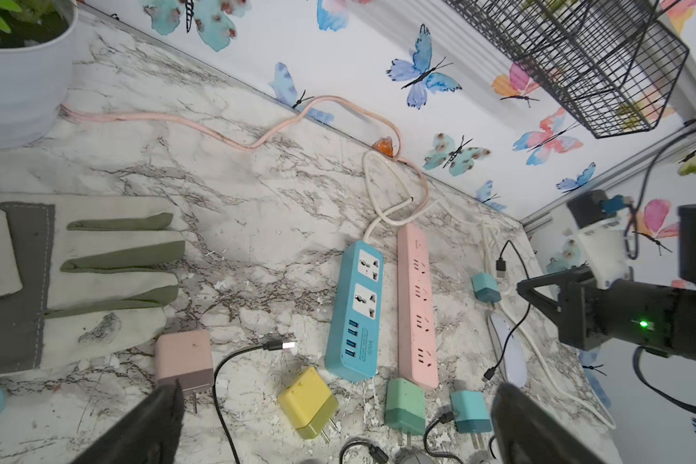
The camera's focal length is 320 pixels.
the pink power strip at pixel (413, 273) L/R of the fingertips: Right
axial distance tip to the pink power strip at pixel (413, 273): 31.7 centimeters
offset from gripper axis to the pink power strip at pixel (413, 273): Right 12.0 centimeters, then down 19.0 centimeters
